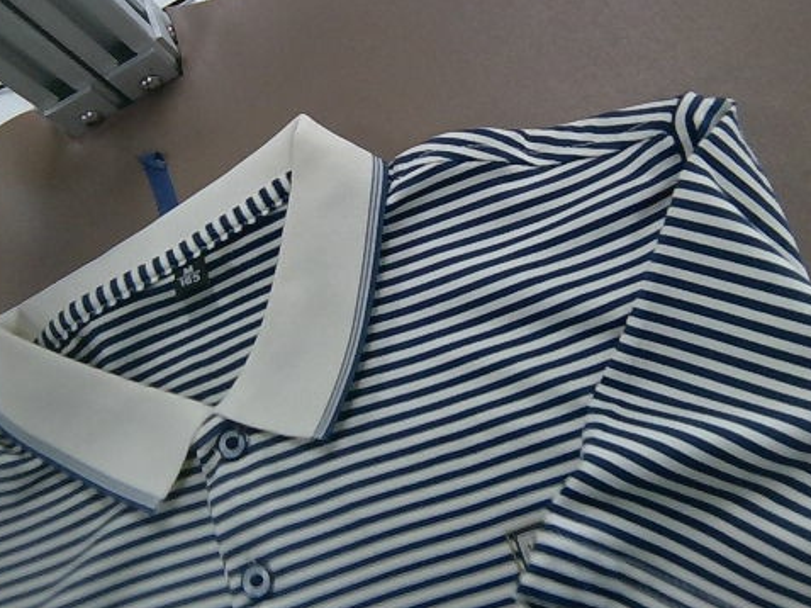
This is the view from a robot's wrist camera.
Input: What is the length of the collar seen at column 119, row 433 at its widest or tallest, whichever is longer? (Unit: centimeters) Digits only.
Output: 16.0
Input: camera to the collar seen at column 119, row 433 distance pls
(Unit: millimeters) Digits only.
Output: 306
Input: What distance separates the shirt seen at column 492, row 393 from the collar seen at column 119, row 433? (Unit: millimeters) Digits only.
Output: 146
